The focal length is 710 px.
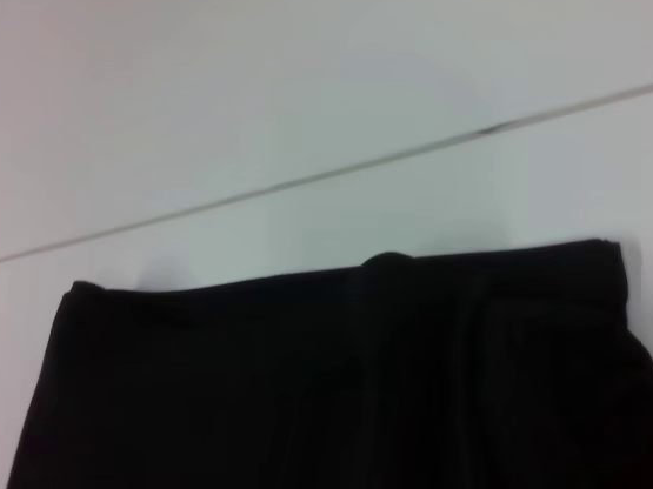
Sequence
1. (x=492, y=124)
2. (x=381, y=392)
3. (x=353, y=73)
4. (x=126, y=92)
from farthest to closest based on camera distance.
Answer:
(x=126, y=92) → (x=353, y=73) → (x=492, y=124) → (x=381, y=392)

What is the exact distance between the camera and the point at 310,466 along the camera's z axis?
28.0cm

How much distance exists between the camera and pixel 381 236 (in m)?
0.317

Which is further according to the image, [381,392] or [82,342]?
[82,342]

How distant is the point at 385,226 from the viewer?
31.9 cm

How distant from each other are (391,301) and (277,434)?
73mm

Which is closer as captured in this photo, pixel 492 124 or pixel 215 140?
pixel 492 124

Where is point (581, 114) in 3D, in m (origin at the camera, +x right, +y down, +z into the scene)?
(0.106, -0.054, 0.295)

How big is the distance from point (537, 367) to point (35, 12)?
0.552 metres

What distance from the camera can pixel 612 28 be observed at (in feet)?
1.009

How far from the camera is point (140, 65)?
0.493 metres

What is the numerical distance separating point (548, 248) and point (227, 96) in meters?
0.229

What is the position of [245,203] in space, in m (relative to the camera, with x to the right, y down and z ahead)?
(-0.042, -0.021, 0.373)

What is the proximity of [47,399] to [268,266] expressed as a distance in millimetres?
131

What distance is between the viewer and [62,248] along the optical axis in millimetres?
437

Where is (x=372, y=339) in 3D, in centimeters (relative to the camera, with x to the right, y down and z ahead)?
(1.8, 3.7, 27.9)

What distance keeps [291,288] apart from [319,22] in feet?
0.564

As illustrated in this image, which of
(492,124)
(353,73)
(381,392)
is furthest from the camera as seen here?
(353,73)

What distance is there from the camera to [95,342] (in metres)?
0.363

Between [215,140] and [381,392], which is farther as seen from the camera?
[215,140]

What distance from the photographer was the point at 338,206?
0.339m

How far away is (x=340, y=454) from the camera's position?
0.902 feet
